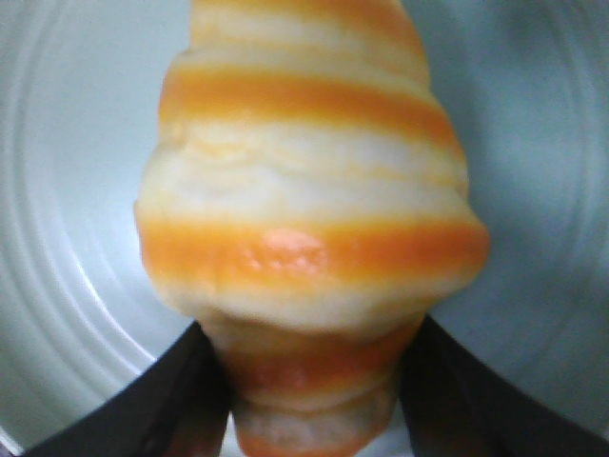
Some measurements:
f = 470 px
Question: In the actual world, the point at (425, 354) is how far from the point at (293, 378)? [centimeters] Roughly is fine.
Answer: Around 3 centimeters, point to point.

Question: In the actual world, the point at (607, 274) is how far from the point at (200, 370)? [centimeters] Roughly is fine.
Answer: Around 10 centimeters, point to point.

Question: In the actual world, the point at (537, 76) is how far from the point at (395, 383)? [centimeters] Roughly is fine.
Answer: Around 9 centimeters, point to point.

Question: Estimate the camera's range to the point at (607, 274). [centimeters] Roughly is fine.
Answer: Close to 12 centimeters.

